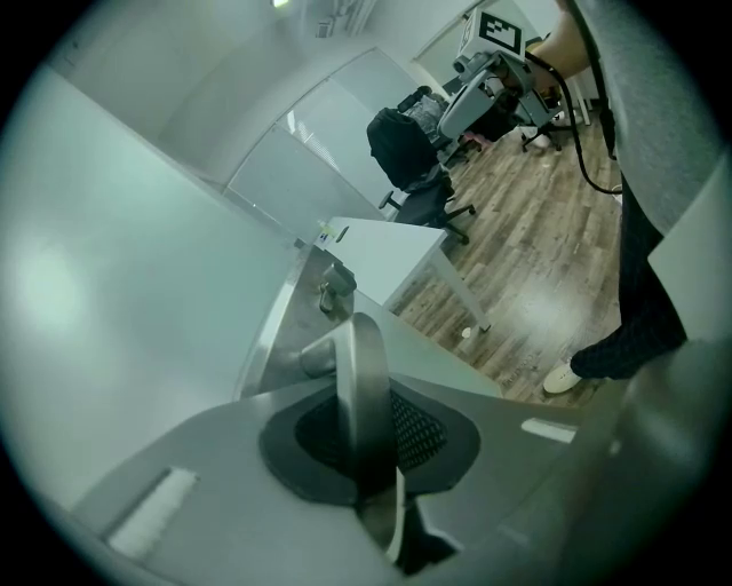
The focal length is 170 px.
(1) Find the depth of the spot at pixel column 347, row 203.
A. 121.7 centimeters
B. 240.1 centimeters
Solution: B. 240.1 centimeters
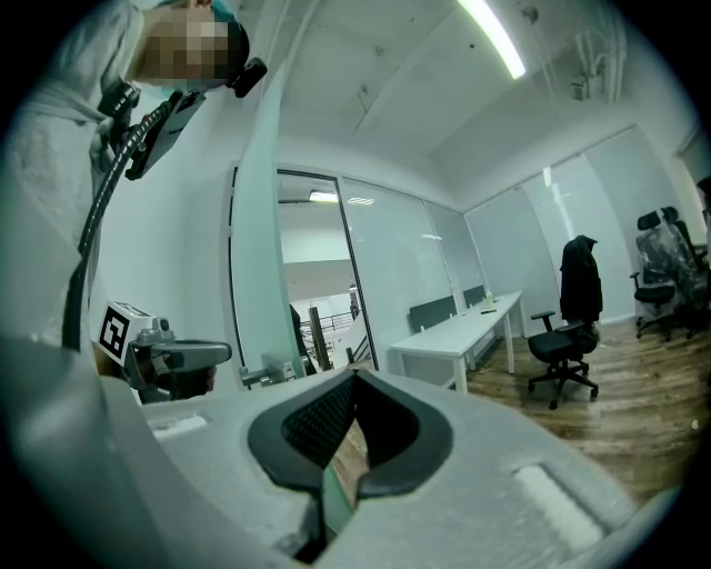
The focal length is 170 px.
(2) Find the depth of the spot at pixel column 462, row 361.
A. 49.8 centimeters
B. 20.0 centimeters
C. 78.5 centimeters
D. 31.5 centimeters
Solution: C. 78.5 centimeters
